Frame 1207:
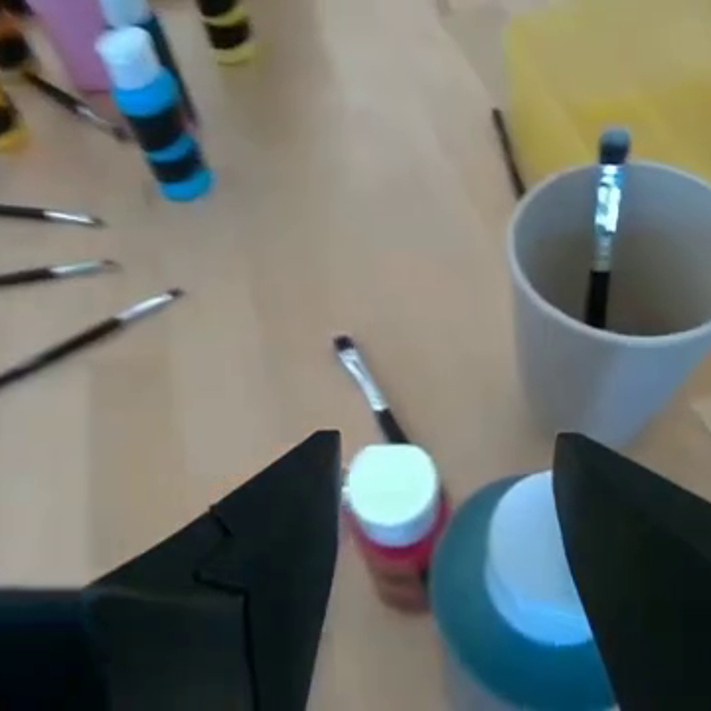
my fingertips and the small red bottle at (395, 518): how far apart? Roughly 7.7 centimetres
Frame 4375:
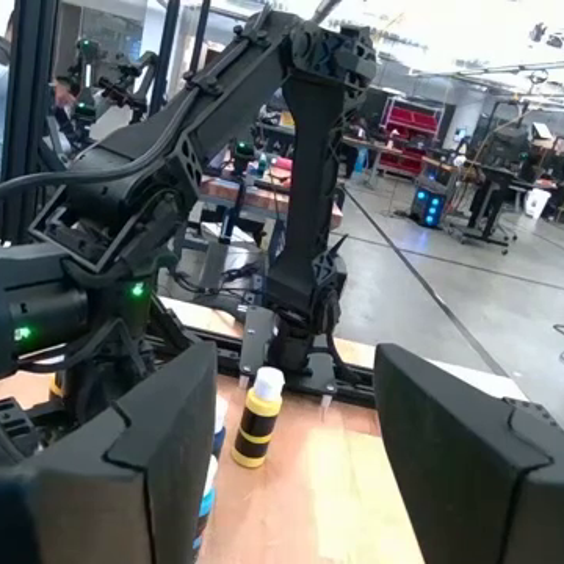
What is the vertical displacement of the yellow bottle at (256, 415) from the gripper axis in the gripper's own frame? Down: 23.6 centimetres
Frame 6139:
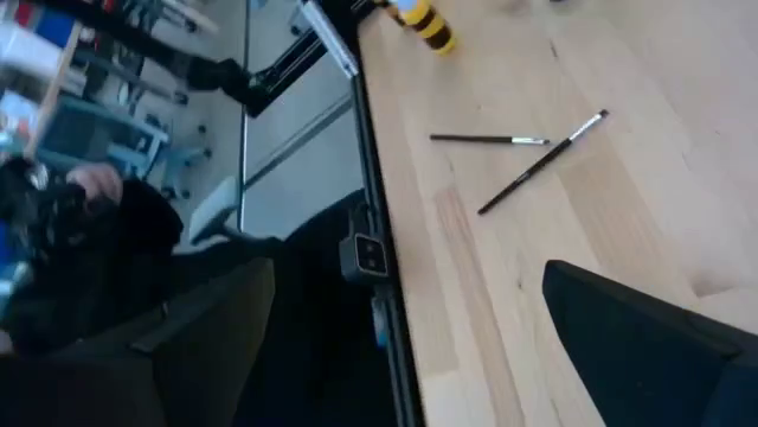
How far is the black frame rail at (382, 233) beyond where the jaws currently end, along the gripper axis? Roughly 32.0 centimetres
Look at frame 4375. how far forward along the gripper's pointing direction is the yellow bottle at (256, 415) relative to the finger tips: Roughly 31.0 centimetres
